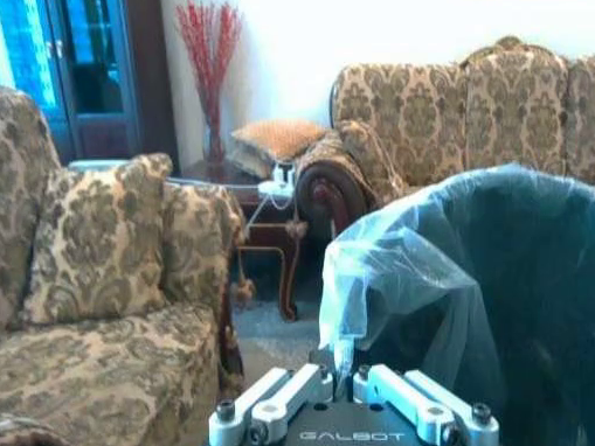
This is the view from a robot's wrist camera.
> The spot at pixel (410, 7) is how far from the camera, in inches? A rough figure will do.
88 inches
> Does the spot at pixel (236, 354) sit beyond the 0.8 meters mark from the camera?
Yes
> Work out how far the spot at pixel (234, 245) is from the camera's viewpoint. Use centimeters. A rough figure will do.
128 centimeters
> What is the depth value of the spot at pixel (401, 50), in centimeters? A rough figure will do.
229 centimeters
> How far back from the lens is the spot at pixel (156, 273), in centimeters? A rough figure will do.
116 centimeters
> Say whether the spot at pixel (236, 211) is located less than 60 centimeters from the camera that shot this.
No
